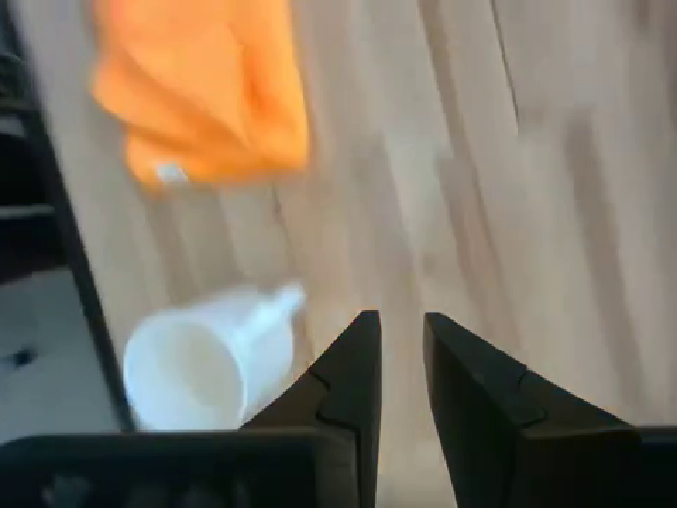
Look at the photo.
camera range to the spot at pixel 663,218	268 mm.
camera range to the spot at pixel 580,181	280 mm.
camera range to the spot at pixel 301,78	323 mm.
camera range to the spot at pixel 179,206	370 mm.
